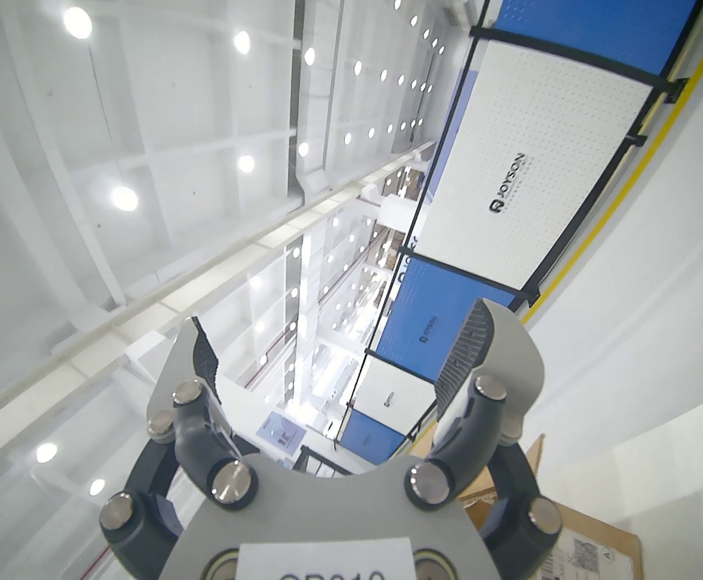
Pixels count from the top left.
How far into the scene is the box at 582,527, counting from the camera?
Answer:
26.0 centimetres
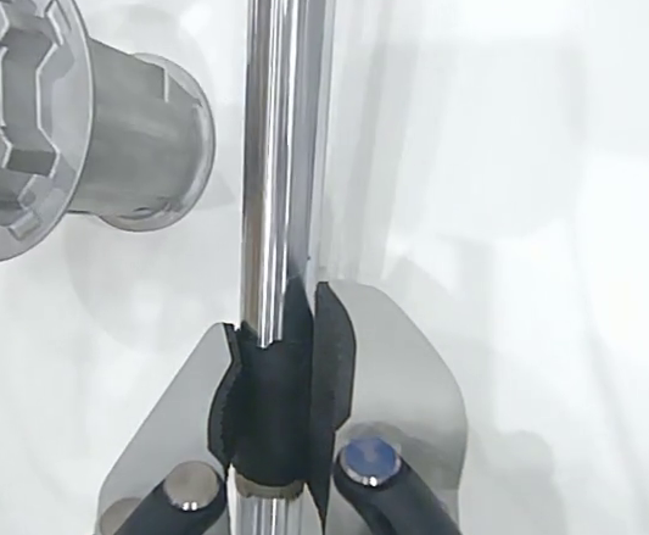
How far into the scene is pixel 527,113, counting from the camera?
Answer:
12.8 centimetres
